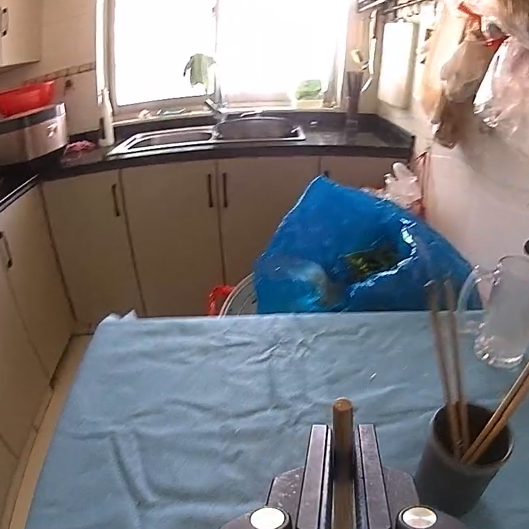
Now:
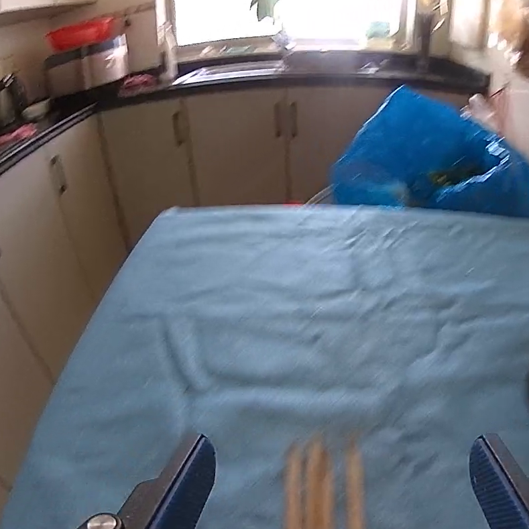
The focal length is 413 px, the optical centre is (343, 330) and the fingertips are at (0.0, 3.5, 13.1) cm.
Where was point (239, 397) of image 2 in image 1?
[181, 509]
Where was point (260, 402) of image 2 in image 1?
[197, 514]
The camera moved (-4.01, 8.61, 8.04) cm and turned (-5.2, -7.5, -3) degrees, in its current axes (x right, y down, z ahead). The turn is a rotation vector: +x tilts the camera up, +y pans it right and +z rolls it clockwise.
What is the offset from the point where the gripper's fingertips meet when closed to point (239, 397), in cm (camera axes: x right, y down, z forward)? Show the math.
Same point in image 1: (181, 509)
Lens distortion: too large to triangulate
Estimated depth: about 32.3 cm
Right of the camera: about -8.4 cm
Down from the camera: about 5.4 cm
From the fingertips = (right, down, depth) - fingertips = (-8.4, 5.4, 32.3) - (0.0, 3.5, 13.1) = (-8.4, 1.9, 19.2) cm
Between the fingers? no
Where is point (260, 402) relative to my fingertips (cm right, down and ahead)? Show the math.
Same point in image 1: (197, 514)
Lens distortion: too large to triangulate
Estimated depth: about 32.0 cm
Right of the camera: about -6.6 cm
Down from the camera: about 5.7 cm
From the fingertips = (right, down, depth) - fingertips = (-6.6, 5.7, 32.0) - (0.0, 3.5, 13.1) = (-6.6, 2.2, 18.9) cm
Between the fingers? no
